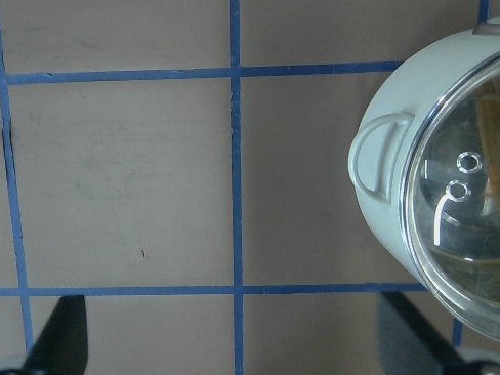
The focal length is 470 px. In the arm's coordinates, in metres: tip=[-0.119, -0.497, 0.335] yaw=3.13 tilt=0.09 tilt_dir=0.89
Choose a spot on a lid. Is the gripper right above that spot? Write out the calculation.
Lid: at (459, 178)
Spot straight below the gripper: (219, 133)
Offset right in the picture ≈ 0.220 m
Offset up in the picture ≈ -0.034 m
Picture right, in the arm's axes = (cos(yaw), sin(yaw)) = (cos(3.13), sin(3.13)) = (-1.000, 0.012)
Picture up, in the arm's axes = (-sin(yaw), cos(yaw)) = (-0.012, -1.000)
Move = offset right · picture right + offset up · picture up = 0.220 · (-1.000, 0.012) + (-0.034) · (-0.012, -1.000) = (-0.220, 0.037) m
Target = tip + move = (-0.119, -0.497) + (-0.220, 0.037) = (-0.339, -0.460) m
Distance to move = √((-0.220)² + 0.037²) = 0.223 m
Lined up (within 0.02 m)? 0.223 ≥ 0.02, so no
